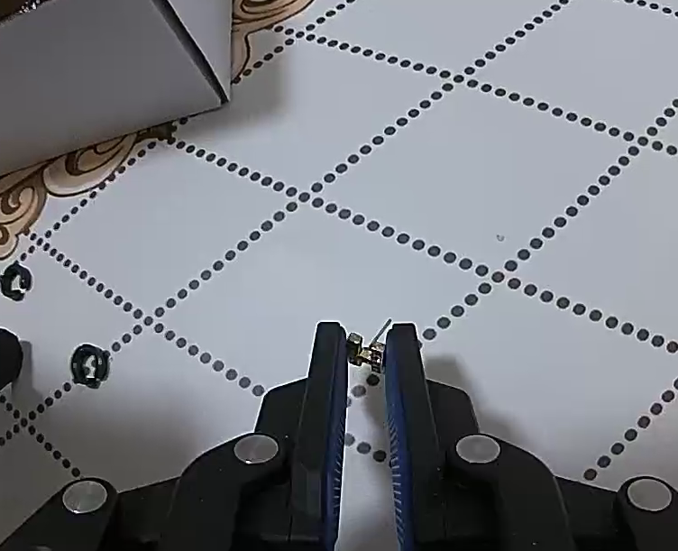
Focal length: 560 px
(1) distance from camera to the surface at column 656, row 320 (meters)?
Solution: 0.133 m.
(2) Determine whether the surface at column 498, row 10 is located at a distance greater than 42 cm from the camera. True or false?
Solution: False.
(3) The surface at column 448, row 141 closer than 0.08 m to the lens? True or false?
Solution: False.
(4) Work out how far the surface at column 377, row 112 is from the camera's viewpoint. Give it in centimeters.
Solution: 17.3 cm.
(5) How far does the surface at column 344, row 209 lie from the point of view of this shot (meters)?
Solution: 0.166 m.
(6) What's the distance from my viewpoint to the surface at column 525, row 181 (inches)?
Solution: 6.1 in.
